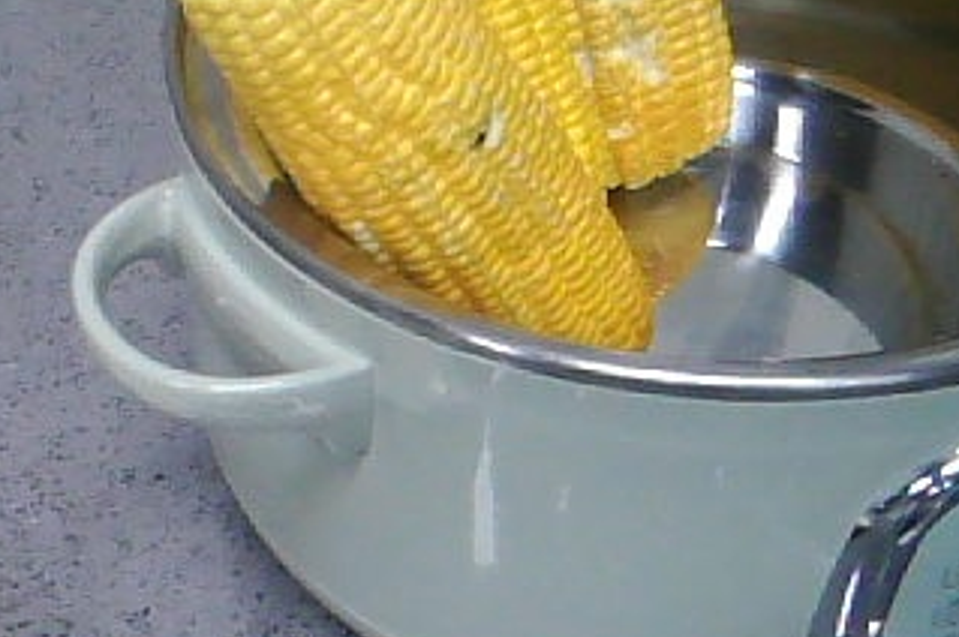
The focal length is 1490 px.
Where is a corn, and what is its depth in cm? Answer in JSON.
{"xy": [383, 91], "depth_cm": 27.4}
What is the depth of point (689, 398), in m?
0.254
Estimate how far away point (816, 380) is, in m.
0.251
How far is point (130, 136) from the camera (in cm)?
53.2
